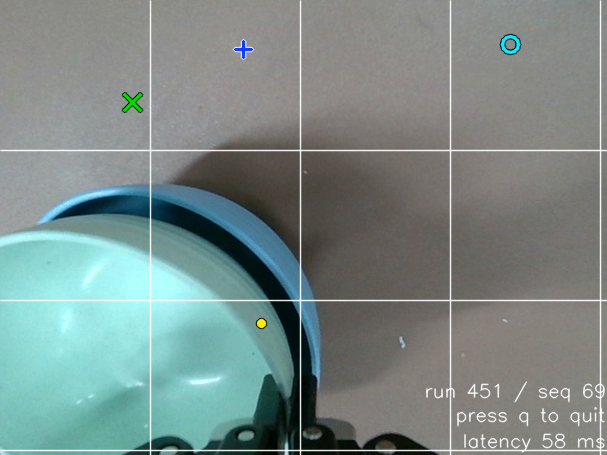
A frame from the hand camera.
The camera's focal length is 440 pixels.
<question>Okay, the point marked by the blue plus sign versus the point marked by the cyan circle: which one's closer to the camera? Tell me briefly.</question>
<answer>The point marked by the cyan circle, it seems.</answer>
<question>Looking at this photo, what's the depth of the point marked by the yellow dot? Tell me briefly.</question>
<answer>It's roughly 14.0cm from the lens.</answer>
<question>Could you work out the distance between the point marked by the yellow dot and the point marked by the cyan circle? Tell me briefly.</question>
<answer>Roughly 13.4cm in a straight line.</answer>
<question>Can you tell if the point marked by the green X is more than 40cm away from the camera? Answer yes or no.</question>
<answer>no</answer>
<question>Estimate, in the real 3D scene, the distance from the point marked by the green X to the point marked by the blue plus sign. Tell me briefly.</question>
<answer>roughly 5.8cm</answer>
